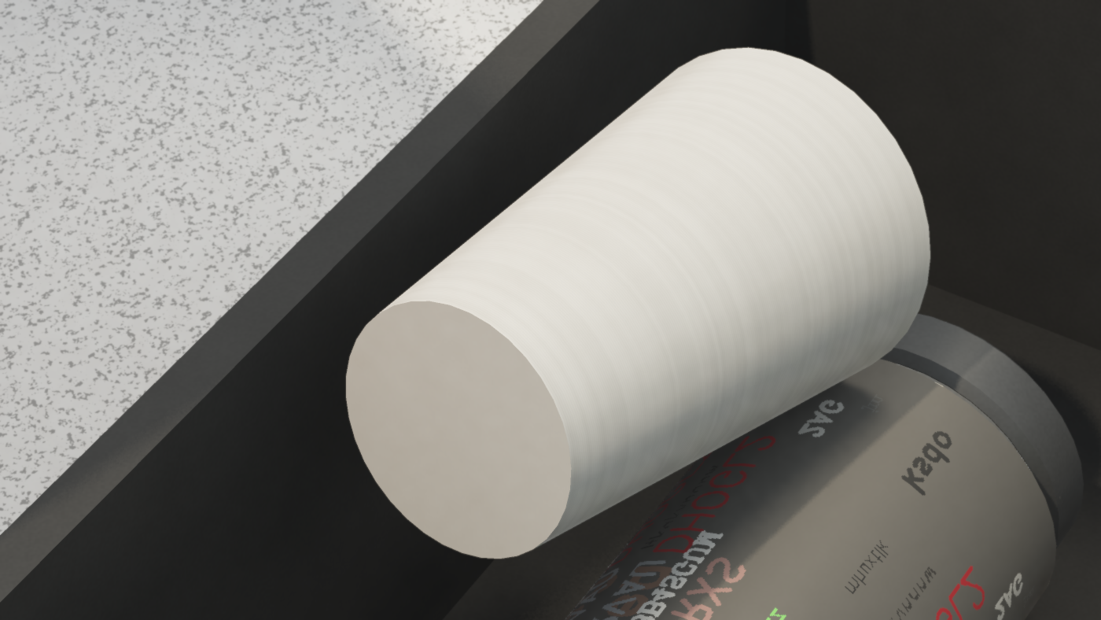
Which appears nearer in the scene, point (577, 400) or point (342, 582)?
point (577, 400)

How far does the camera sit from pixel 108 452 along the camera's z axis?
53.7 cm

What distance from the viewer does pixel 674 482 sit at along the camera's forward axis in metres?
0.690

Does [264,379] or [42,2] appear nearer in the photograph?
[264,379]

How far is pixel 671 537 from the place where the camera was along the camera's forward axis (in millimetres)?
590

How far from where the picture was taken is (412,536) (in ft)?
2.089

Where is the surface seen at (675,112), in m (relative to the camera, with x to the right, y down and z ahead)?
(0.022, -0.036, 0.576)

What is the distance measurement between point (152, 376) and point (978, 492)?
21.1cm

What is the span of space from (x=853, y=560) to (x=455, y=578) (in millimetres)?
110

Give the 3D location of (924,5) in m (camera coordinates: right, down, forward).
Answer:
(0.080, -0.065, 0.682)

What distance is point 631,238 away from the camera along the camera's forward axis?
543mm

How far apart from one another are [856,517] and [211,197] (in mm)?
236

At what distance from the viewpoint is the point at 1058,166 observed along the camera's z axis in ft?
2.259

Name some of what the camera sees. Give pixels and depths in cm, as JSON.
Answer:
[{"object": "cup", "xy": [643, 304], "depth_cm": 53.6}]

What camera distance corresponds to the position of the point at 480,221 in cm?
61.3

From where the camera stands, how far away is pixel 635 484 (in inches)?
21.45

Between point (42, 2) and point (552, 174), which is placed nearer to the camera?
point (552, 174)

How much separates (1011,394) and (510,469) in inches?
5.15
